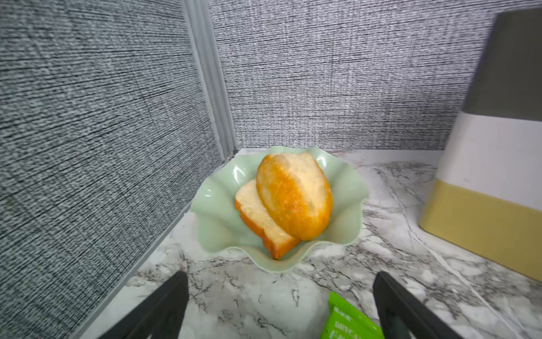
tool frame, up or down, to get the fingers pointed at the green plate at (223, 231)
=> down
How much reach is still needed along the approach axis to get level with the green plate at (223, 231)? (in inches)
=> 4.1
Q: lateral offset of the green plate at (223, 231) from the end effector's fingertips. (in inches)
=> left 2.3
